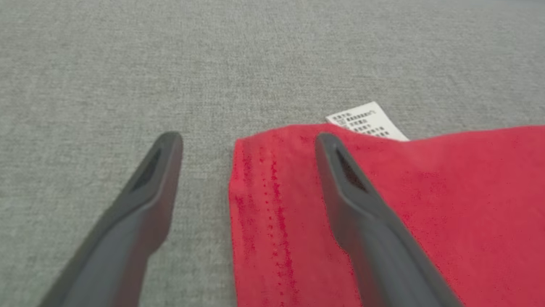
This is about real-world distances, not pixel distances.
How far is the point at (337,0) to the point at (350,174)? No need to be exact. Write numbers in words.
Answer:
Eighteen centimetres
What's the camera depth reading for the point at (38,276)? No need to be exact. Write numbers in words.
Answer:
Ten centimetres
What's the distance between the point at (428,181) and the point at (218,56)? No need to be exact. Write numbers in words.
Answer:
Eleven centimetres
